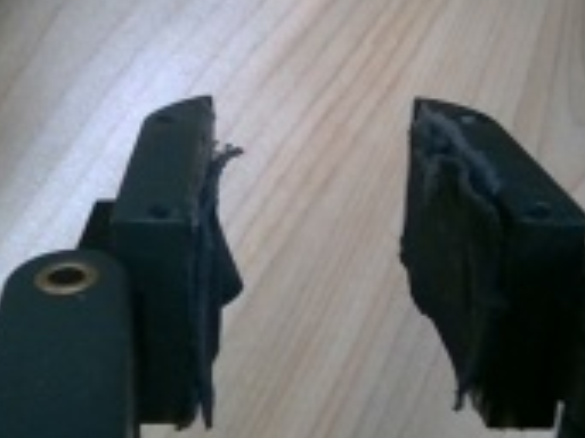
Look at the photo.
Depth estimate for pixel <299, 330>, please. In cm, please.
It's about 16.1 cm away.

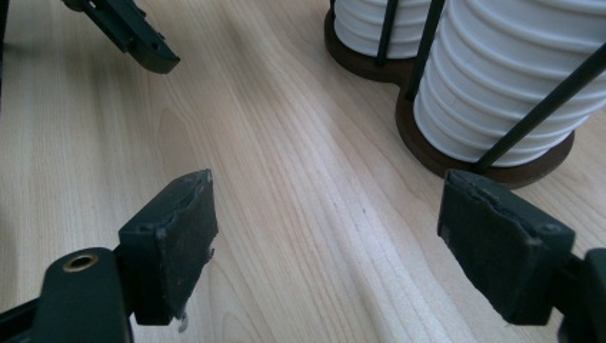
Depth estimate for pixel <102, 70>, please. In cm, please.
It's about 26.5 cm away.

